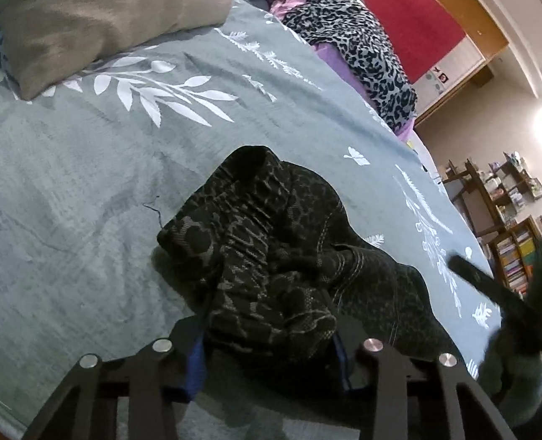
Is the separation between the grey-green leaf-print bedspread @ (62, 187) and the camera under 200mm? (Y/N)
Y
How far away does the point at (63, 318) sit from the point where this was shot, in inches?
3.1in
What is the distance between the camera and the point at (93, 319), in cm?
8.7cm
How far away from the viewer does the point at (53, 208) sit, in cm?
9.5cm
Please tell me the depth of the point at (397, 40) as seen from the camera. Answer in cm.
220.6cm
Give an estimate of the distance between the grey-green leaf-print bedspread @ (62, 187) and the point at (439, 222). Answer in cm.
77.5cm
